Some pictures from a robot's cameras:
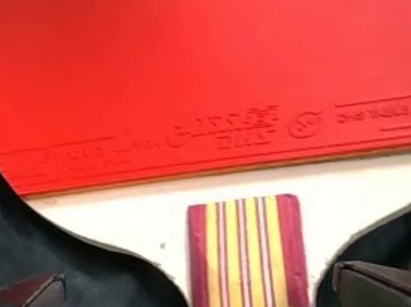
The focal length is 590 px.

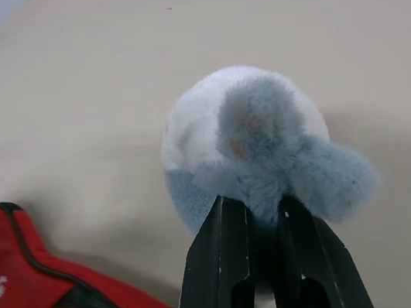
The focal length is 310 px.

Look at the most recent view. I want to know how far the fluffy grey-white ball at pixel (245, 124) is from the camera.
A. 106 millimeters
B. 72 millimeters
B

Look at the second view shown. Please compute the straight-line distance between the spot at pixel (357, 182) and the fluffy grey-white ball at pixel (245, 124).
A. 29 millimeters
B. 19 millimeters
A

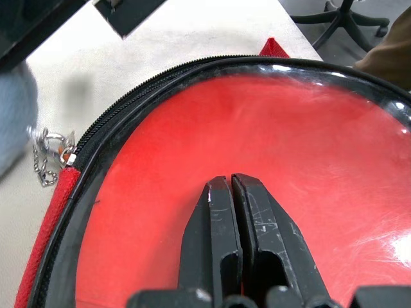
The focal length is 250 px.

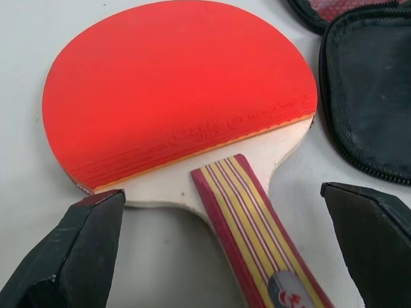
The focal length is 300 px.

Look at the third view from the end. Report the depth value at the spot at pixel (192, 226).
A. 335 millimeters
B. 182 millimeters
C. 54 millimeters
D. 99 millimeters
D

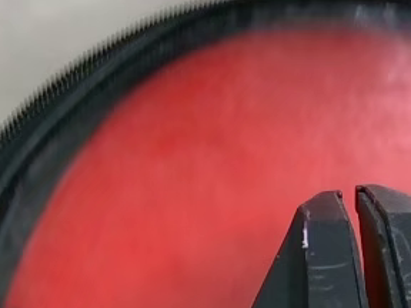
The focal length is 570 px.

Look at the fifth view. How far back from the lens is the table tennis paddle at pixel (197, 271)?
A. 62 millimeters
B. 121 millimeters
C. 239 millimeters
B

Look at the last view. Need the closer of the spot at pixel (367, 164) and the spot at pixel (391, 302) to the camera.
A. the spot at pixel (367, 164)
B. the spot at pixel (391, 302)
B

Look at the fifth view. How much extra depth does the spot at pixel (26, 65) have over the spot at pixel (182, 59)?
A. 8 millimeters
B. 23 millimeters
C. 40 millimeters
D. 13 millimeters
B

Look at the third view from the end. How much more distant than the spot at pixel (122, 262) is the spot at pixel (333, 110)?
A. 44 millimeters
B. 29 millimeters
A

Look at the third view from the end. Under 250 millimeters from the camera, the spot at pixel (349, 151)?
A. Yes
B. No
A

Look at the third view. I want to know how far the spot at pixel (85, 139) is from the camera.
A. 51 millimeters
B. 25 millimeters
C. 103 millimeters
C

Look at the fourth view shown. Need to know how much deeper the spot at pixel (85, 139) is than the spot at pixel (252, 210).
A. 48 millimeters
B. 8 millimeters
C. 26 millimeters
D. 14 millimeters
C

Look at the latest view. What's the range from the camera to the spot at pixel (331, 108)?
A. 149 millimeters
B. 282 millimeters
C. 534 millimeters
A

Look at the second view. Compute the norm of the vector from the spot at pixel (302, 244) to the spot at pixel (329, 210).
13 millimeters

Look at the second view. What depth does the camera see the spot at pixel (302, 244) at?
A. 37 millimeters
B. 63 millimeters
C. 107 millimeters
B

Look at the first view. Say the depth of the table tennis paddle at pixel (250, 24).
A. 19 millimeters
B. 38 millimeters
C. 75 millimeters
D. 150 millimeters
D

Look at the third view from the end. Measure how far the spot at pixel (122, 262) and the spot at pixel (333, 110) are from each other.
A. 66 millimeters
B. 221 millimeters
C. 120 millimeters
C

